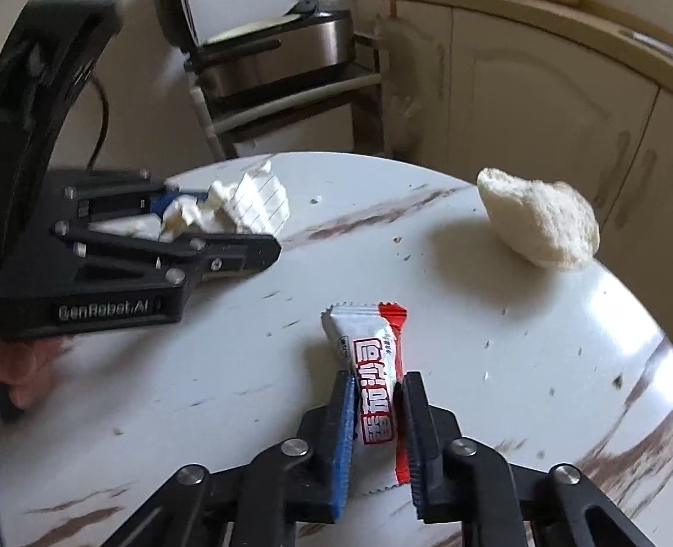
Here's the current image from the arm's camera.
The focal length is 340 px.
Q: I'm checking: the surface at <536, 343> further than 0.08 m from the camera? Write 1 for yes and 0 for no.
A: 1
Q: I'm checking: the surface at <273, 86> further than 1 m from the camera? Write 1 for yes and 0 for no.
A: 0
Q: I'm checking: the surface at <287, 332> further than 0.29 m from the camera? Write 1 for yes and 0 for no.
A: 0
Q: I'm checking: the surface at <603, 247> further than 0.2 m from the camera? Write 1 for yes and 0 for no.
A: 1
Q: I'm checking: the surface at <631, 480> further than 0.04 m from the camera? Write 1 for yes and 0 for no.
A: 1
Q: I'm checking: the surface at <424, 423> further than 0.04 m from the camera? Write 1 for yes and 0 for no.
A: 1
